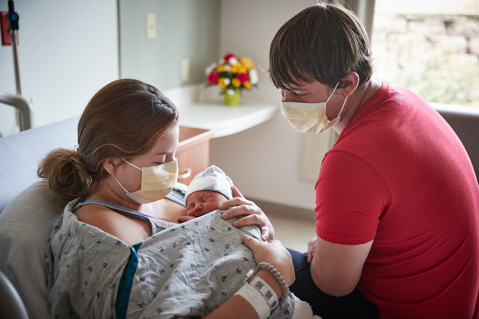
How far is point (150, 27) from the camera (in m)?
2.234
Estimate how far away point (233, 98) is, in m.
2.760
